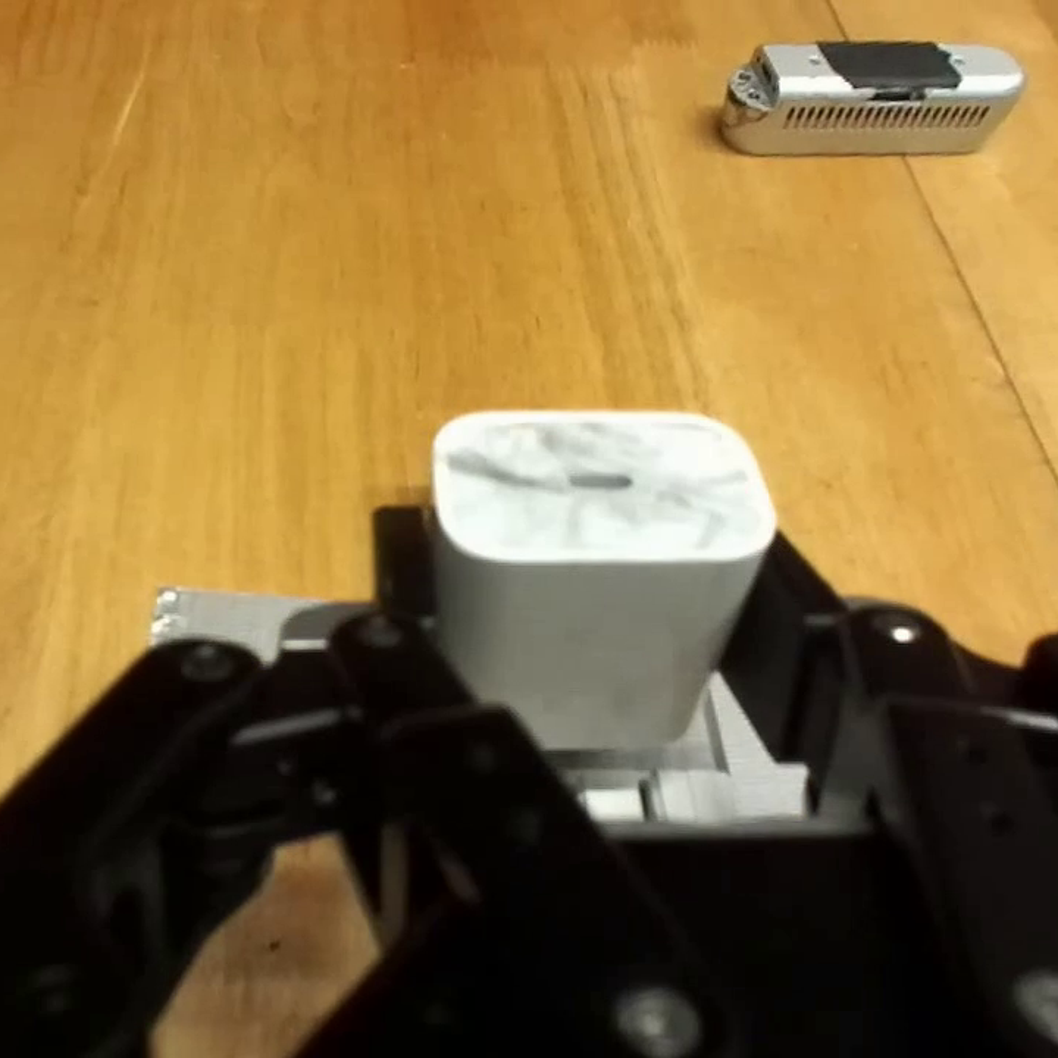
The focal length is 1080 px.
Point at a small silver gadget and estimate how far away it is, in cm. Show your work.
Location: (845, 97)
Opposite edges: (726, 97), (1017, 97)
Size in pixels = 1017 - 726 = 291 px
Actual size ≈ 8.7 cm
Depth = focal length × actual size / size in pixels = 1080 × 8.7 / 291 = 32.3 cm
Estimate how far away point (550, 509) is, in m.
0.142
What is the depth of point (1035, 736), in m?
0.120
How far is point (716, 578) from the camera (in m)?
0.142
